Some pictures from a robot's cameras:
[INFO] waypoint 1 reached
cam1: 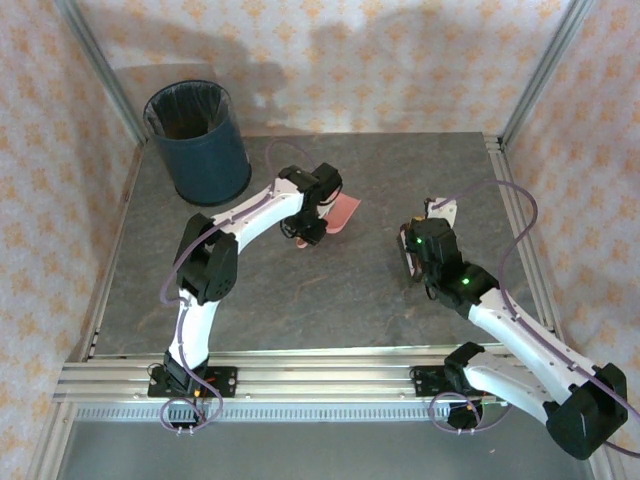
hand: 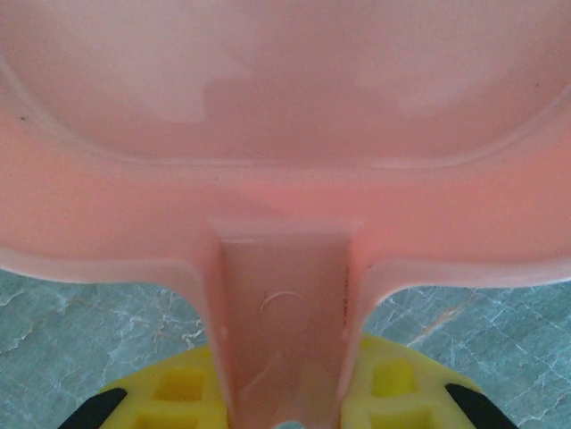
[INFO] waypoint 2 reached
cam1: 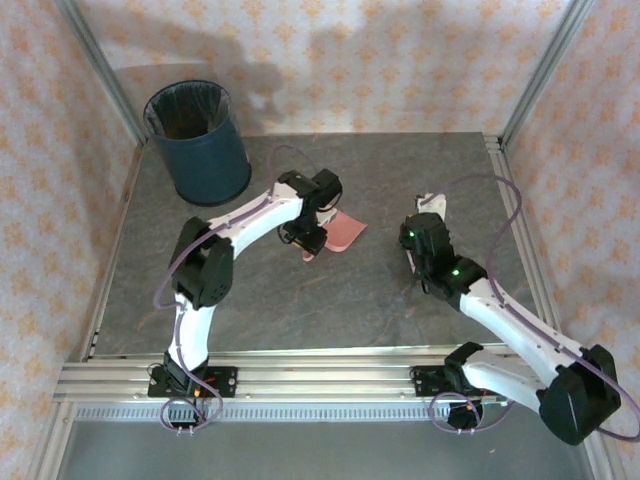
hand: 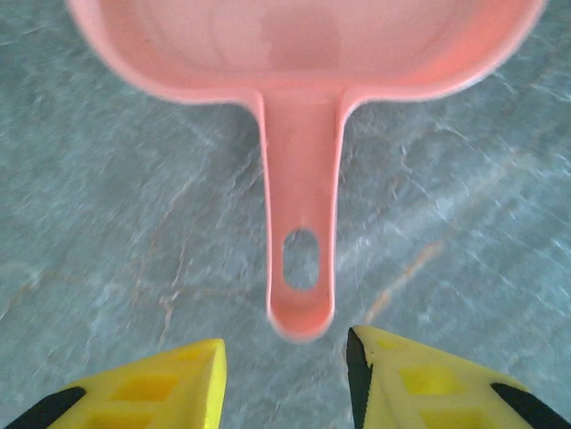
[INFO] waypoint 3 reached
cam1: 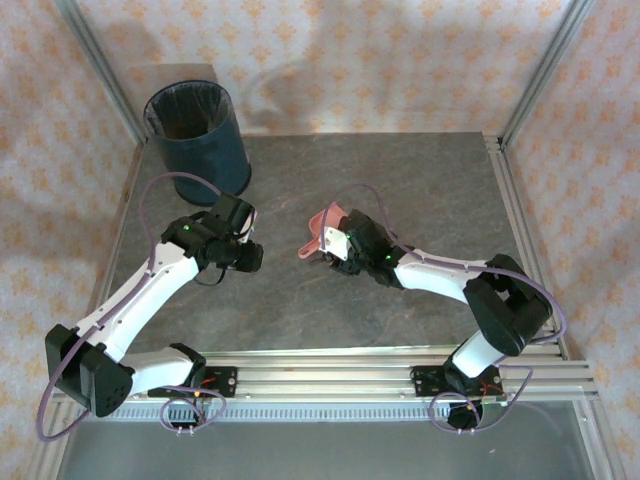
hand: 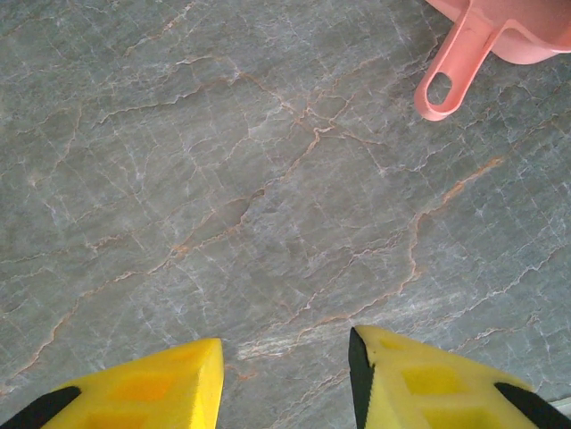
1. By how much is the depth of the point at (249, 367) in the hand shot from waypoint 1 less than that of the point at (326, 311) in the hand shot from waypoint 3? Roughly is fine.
0.18 m
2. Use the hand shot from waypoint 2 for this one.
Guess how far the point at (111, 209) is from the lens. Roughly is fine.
Around 0.16 m
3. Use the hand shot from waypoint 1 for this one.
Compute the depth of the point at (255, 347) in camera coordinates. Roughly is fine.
Around 0.07 m
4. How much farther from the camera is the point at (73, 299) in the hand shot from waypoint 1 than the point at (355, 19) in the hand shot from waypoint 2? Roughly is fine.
0.05 m
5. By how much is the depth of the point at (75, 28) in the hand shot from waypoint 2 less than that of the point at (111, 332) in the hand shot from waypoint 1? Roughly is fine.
0.05 m
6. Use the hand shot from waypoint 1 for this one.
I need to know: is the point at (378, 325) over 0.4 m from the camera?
No
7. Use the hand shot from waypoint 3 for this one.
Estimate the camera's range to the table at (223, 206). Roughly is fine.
Around 0.24 m
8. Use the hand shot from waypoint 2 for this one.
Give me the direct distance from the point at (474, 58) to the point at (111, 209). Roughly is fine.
Around 0.16 m
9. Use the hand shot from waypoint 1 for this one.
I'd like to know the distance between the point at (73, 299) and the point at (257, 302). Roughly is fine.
Around 0.16 m
